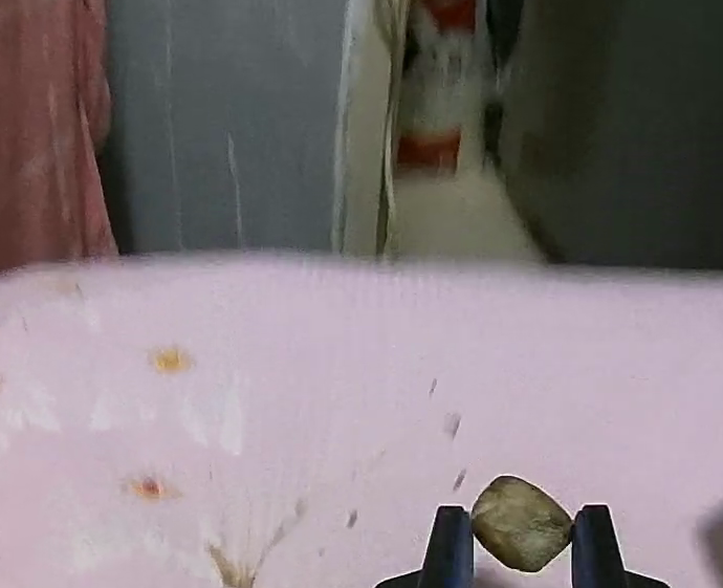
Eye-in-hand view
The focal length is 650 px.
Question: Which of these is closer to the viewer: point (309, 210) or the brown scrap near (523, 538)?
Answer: The brown scrap near (523, 538)

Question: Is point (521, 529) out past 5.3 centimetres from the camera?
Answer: Yep

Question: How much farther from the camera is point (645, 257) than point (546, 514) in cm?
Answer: 98.2 centimetres

